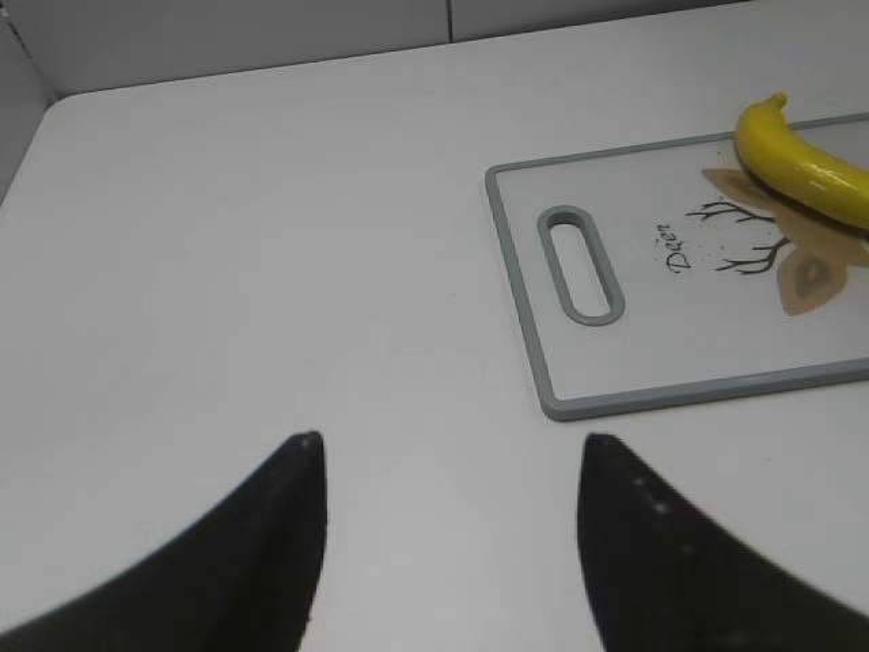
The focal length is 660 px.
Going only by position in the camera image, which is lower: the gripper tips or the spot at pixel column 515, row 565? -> The spot at pixel column 515, row 565 is lower in the camera image.
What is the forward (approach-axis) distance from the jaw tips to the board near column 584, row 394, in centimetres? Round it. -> Only counting the approach direction, the board near column 584, row 394 is forward of the fingertip plane by 24 cm.
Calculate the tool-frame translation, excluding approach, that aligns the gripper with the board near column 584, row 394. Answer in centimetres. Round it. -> To center the board near column 584, row 394 on the tool axis, the gripper moves 8 cm right and 11 cm down.
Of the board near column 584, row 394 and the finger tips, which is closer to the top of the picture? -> The board near column 584, row 394 is closer to the top edge than the finger tips.
